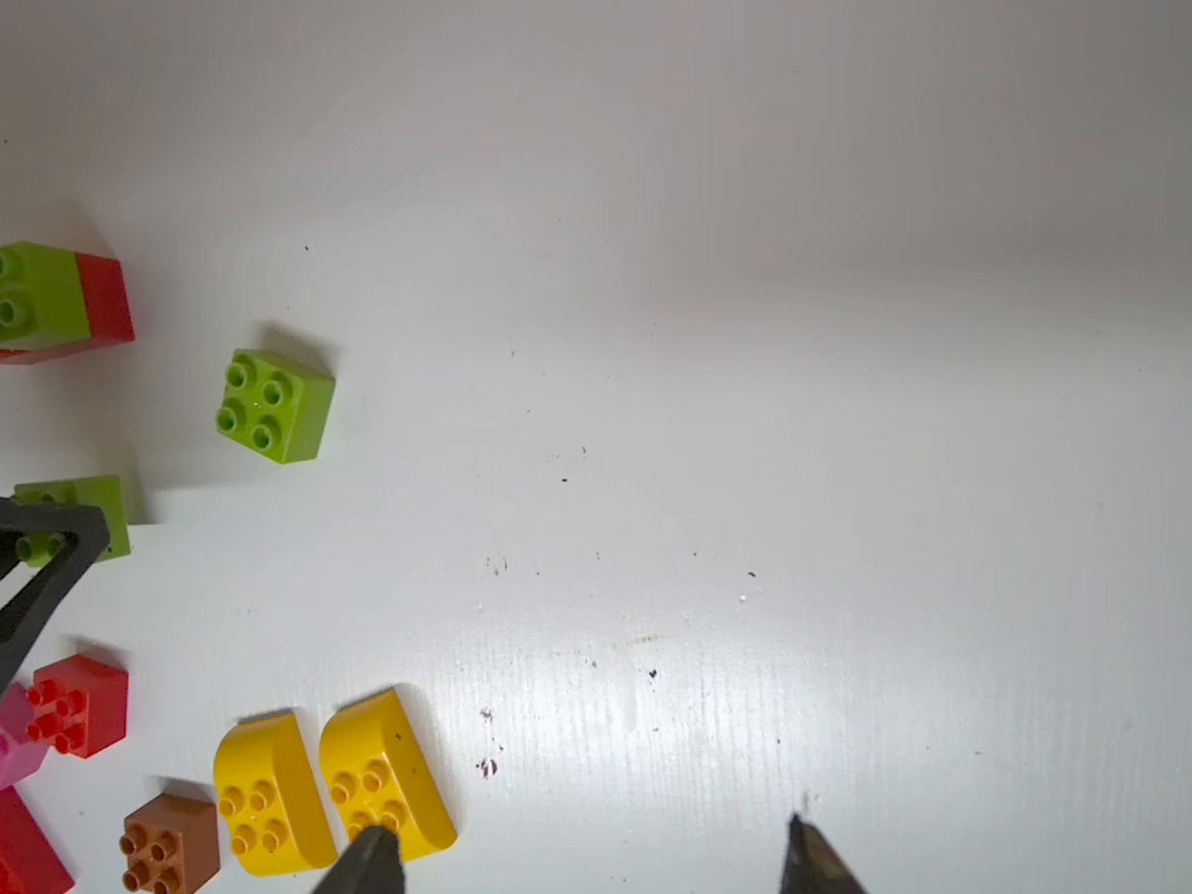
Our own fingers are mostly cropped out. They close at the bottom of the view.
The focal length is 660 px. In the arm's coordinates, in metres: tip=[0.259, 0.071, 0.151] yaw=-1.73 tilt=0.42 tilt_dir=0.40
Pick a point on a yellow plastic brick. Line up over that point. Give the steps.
Yellow plastic brick: at (264, 787)
Going straight down, the gripper lands at: (673, 607)
Error right in the picture ~ -0.161 m
Error up in the picture ~ -0.077 m
Picture right, in the arm's axes = (cos(yaw), sin(yaw)) = (cos(-1.73), sin(-1.73)) = (-0.159, -0.987)
Picture up, in the arm's axes = (-sin(yaw), cos(yaw)) = (0.987, -0.159)
Move = error right * picture right + error up * picture up = -0.161 * (-0.159, -0.987) + (-0.077) * (0.987, -0.159) = (-0.050, 0.171) m
Target = tip + move = (0.259, 0.071) + (-0.050, 0.171) = (0.209, 0.242) m
Length of the move = sqrt((-0.050)**2 + 0.171**2) = 0.178 m
Lined up already (within 0.02 m)? 0.178 >= 0.02, so no
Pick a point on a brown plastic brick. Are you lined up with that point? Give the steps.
Brown plastic brick: at (171, 840)
Going straight down, the gripper lands at: (673, 607)
Error right in the picture ~ -0.212 m
Error up in the picture ~ -0.109 m
Picture right, in the arm's axes = (cos(yaw), sin(yaw)) = (cos(-1.73), sin(-1.73)) = (-0.159, -0.987)
Picture up, in the arm's axes = (-sin(yaw), cos(yaw)) = (0.987, -0.159)
Move = error right * picture right + error up * picture up = -0.212 * (-0.159, -0.987) + (-0.109) * (0.987, -0.159) = (-0.074, 0.227) m
Target = tip + move = (0.259, 0.071) + (-0.074, 0.227) = (0.185, 0.298) m
Length of the move = sqrt((-0.074)**2 + 0.227**2) = 0.239 m
Lined up (within 0.02 m)? 0.239 >= 0.02, so no
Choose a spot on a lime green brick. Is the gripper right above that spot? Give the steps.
Lime green brick: at (28, 312)
Going straight down, the gripper lands at: (673, 607)
Error right in the picture ~ -0.238 m
Error up in the picture ~ 0.096 m
Picture right, in the arm's axes = (cos(yaw), sin(yaw)) = (cos(-1.73), sin(-1.73)) = (-0.159, -0.987)
Picture up, in the arm's axes = (-sin(yaw), cos(yaw)) = (0.987, -0.159)
Move = error right * picture right + error up * picture up = -0.238 * (-0.159, -0.987) + 0.096 * (0.987, -0.159) = (0.133, 0.220) m
Target = tip + move = (0.259, 0.071) + (0.133, 0.220) = (0.392, 0.291) m
Length of the move = sqrt(0.133**2 + 0.220**2) = 0.257 m
Lined up (within 0.02 m)? 0.257 >= 0.02, so no
